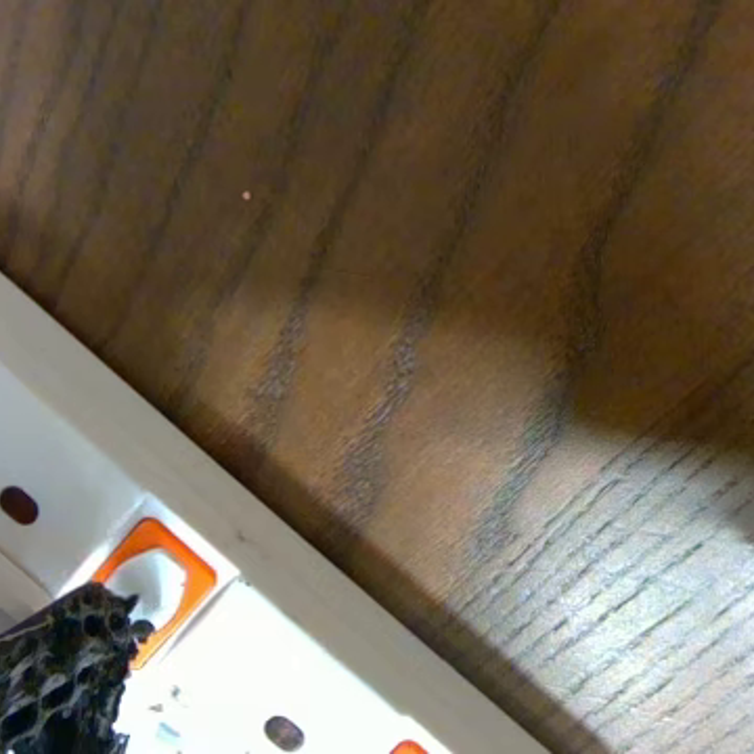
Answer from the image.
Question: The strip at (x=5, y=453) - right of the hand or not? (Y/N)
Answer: N

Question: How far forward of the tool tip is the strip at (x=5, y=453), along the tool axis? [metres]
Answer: 0.018 m

